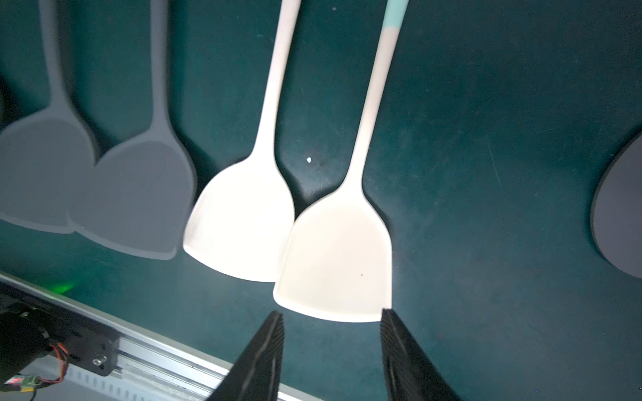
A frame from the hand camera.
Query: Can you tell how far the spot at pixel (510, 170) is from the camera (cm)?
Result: 18.1 centimetres
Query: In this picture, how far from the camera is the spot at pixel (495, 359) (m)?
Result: 0.235 metres
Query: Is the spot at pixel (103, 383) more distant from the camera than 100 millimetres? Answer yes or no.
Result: Yes
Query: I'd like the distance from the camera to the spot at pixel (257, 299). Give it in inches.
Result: 9.6 inches
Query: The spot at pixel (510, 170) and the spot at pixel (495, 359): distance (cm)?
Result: 18.9 centimetres
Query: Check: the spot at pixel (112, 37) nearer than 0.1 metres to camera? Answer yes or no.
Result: No
